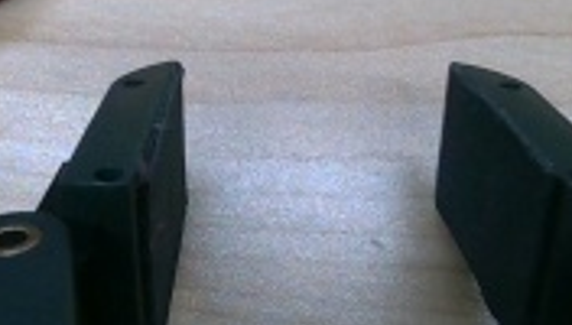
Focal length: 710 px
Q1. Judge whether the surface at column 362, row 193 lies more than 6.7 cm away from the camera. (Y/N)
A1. Y

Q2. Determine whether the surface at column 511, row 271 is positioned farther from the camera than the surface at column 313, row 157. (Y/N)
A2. N

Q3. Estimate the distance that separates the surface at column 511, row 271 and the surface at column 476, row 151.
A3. About 1.5 cm

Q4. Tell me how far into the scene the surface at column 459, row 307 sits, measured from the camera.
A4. About 10.6 cm

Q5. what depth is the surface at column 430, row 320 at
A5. About 10.5 cm

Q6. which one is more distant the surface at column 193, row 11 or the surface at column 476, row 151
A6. The surface at column 193, row 11

